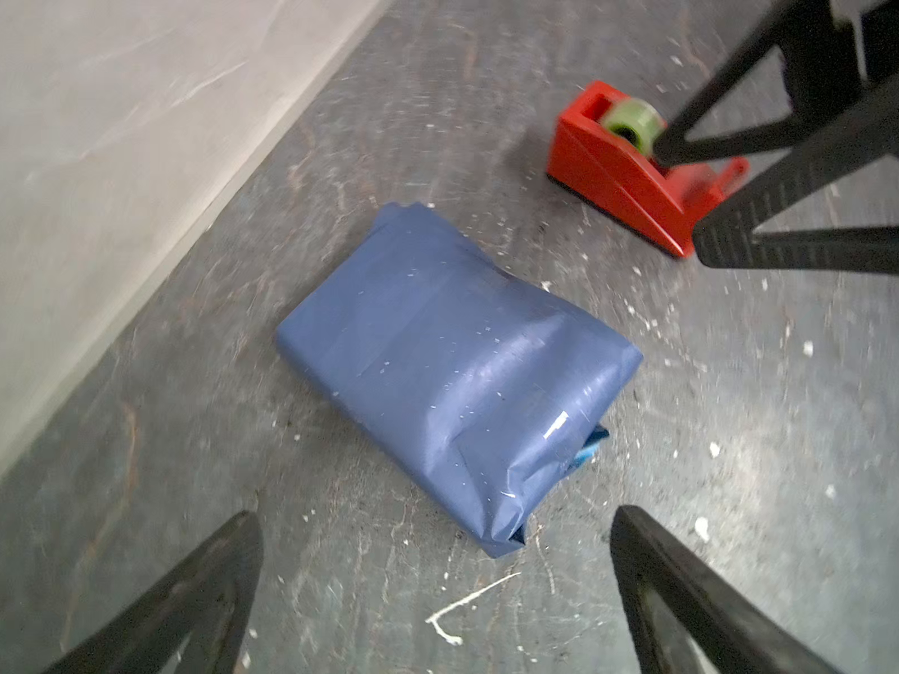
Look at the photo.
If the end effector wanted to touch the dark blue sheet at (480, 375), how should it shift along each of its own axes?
27 millimetres to the right, 42 millimetres down, 129 millimetres forward
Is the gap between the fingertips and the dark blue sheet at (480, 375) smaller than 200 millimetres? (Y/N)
Y
